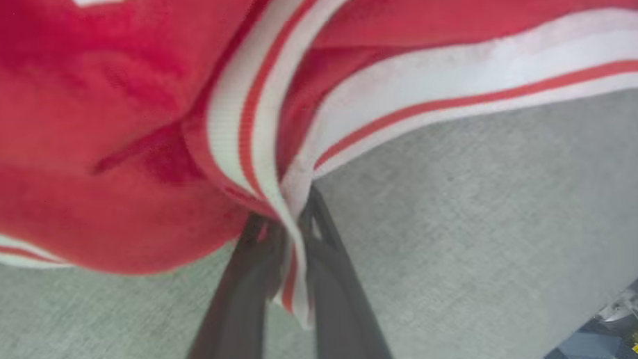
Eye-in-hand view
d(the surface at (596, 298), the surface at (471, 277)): 2.4 in
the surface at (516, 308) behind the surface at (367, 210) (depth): 1.0 in
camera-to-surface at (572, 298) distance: 5.4 in
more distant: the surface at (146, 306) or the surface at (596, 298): the surface at (596, 298)
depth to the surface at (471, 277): 5.0 in
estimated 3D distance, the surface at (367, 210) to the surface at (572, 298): 3.9 in
